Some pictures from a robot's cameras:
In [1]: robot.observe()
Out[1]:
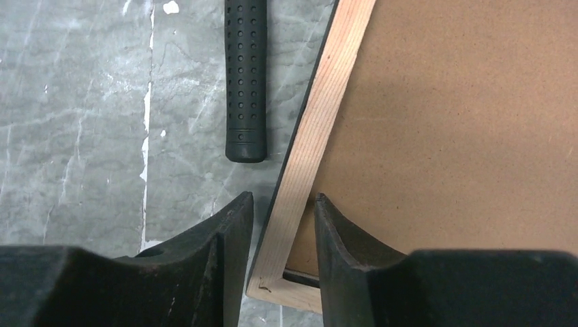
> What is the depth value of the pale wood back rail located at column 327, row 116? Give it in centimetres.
14.3 centimetres
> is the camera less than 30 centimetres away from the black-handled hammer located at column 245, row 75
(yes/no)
yes
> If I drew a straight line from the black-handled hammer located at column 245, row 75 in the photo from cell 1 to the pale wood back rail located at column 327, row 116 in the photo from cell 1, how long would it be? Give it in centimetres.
4.3 centimetres
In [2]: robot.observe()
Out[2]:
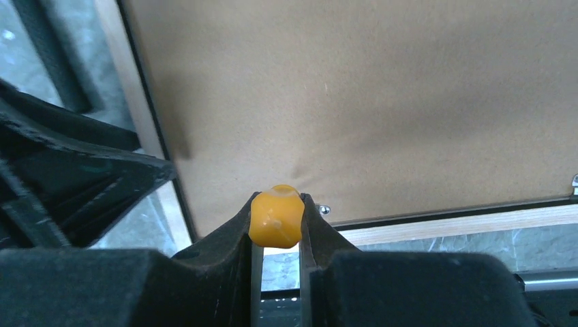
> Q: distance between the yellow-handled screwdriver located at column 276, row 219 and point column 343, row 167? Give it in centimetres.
12.3 centimetres
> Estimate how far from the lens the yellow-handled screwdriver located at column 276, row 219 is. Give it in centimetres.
10.5 centimetres
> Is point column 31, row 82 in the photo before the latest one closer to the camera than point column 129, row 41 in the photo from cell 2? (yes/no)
yes
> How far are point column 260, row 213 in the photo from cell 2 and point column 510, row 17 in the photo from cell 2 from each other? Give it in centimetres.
19.7 centimetres
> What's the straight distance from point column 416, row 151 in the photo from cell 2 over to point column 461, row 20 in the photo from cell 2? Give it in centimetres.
8.7 centimetres
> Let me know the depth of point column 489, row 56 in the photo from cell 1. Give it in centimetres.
14.8 centimetres
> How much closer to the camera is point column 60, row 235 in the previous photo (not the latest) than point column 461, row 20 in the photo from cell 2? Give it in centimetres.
2.7 centimetres
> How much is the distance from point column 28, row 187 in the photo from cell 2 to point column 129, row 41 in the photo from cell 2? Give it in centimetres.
11.9 centimetres
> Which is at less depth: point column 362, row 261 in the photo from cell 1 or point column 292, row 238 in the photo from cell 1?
point column 362, row 261 in the photo from cell 1
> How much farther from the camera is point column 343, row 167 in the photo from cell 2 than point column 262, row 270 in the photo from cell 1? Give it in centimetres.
6.8 centimetres
